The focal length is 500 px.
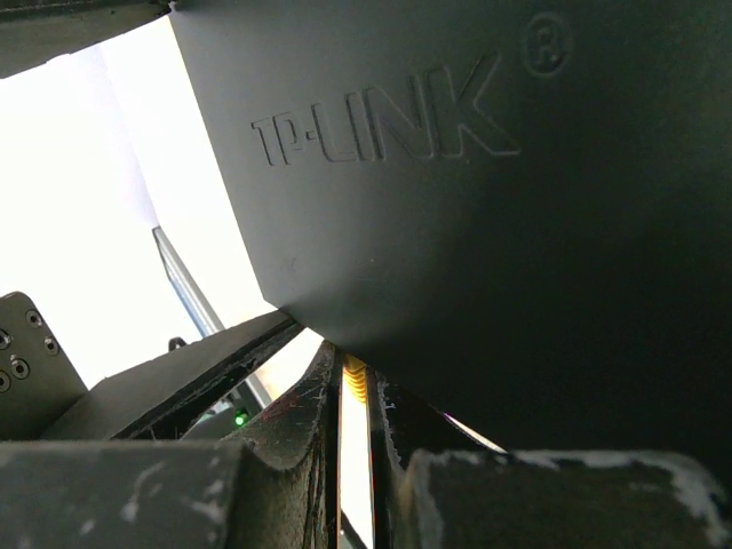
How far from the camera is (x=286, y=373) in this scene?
1.048 feet

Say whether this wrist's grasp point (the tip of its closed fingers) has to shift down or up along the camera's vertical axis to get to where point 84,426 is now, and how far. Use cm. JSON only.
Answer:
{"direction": "down", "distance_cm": 1.8}

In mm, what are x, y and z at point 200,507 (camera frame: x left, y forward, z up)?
(11, 32, -15)

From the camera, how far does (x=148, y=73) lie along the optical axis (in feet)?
1.018

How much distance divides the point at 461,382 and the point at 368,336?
0.093 ft

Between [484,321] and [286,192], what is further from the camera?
[286,192]

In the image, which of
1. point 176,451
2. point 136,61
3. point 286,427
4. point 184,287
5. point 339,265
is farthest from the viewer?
point 184,287

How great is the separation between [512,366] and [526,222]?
2.2 cm

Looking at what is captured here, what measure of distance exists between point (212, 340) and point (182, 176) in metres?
0.224

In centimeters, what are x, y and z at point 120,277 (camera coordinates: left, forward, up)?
(30.9, 62.3, -0.4)

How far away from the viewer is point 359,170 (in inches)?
3.12

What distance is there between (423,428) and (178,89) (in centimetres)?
24.3

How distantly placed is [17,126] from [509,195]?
573 millimetres

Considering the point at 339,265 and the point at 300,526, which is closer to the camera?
the point at 300,526

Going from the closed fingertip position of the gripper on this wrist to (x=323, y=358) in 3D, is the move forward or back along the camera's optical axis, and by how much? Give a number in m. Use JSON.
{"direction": "back", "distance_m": 0.028}

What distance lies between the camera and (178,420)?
0.411 ft

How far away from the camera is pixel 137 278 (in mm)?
638

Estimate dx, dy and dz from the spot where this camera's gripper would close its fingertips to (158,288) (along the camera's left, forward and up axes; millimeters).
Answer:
(275, 514, 2)

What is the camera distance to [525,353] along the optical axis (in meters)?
0.064

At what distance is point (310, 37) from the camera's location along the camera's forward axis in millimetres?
75

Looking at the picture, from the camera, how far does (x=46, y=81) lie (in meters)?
0.477

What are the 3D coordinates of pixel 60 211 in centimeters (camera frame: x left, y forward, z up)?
(33.7, 54.3, 7.0)

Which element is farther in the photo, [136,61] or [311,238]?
[136,61]

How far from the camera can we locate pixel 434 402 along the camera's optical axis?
0.296ft

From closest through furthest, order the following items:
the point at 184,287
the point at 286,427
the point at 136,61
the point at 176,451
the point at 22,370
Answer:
the point at 176,451 → the point at 286,427 → the point at 22,370 → the point at 136,61 → the point at 184,287

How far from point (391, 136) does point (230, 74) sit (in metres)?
0.059

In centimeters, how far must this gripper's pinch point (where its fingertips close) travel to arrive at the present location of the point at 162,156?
29.3
